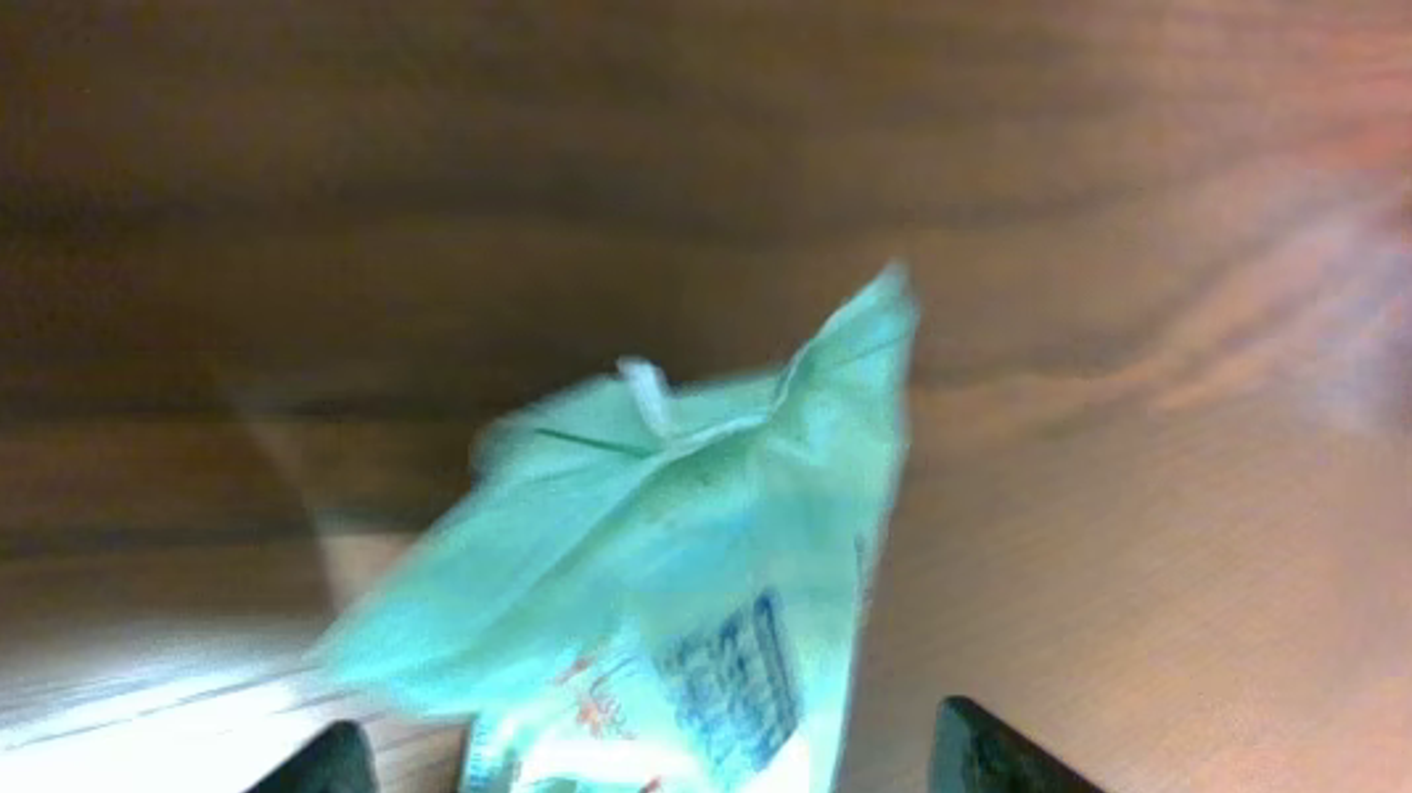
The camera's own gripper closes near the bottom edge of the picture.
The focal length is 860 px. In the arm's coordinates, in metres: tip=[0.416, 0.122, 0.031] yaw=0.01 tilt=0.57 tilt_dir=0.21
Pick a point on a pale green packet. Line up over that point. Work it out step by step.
Pale green packet: at (620, 609)
Where the gripper would land: (546, 696)
Gap right in the picture ≈ 0.010 m
Gap up in the picture ≈ 0.011 m
Picture right, in the arm's axes = (cos(yaw), sin(yaw)) = (cos(0.01), sin(0.01)) = (1.000, 0.010)
Picture up, in the arm's axes = (-sin(yaw), cos(yaw)) = (-0.010, 1.000)
Move = gap right * picture right + gap up * picture up = 0.010 * (1.000, 0.010) + 0.011 * (-0.010, 1.000) = (0.010, 0.011) m
New position = tip + move = (0.416, 0.122) + (0.010, 0.011) = (0.426, 0.133) m
Distance to move = sqrt(0.010^2 + 0.011^2) = 0.015 m
Lined up already (within 0.02 m)? 0.015 < 0.02, so yes
